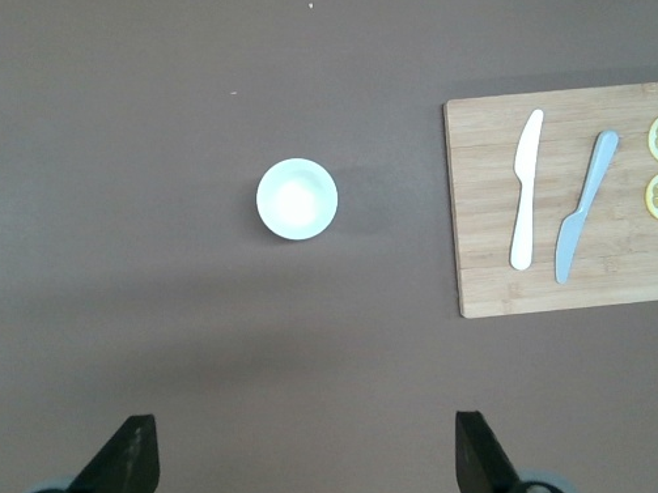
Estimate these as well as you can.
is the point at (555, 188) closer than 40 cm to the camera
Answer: No.
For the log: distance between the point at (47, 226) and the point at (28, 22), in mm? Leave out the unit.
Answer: 224
